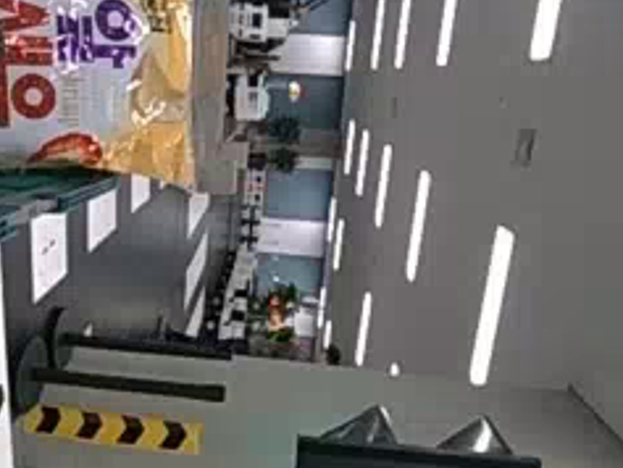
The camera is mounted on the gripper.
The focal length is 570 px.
From the camera's point of view, which is nearer: the spot at column 584, row 393 or the spot at column 469, row 377?
Answer: The spot at column 584, row 393
What's the camera's distance to the spot at column 46, row 295?
Answer: About 2.5 meters
Tell me if the spot at column 224, row 11 is nearer to the camera than 16 meters. (yes/no)
Answer: Yes
Next: the spot at column 466, row 67 or the spot at column 521, row 390, which is closer to the camera?
Answer: The spot at column 521, row 390
Distance from camera to the spot at column 392, row 290: does it exceed 4 meters? (yes/no)
Answer: Yes
Checking: how far is the spot at column 521, row 390 from the spot at column 46, row 295?
Answer: About 2.5 meters
